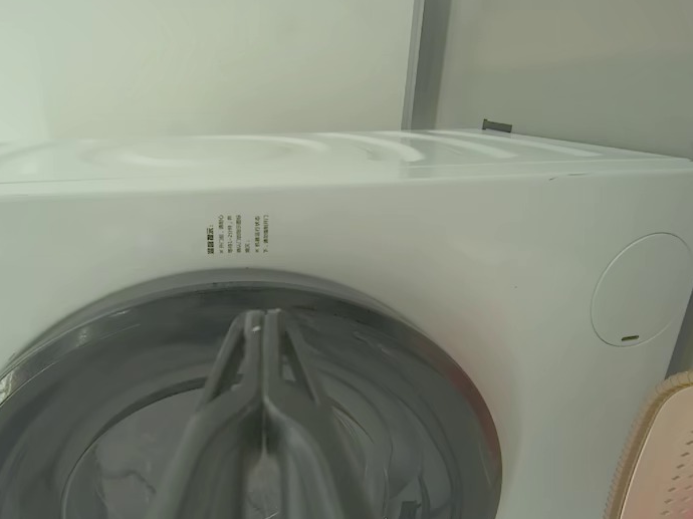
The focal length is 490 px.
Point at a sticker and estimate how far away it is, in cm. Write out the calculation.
Position in the image: (238, 233)
Edge pixels: (204, 234), (269, 234)
Size in the image = 269 − 204 = 65 px
Actual size ≈ 5.0 cm
Distance = focal length × actual size / size in the image = 490 × 5.0 / 65 = 37.7 cm
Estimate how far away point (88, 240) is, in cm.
36.0
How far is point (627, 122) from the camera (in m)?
0.567
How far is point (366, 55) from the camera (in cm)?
92.6
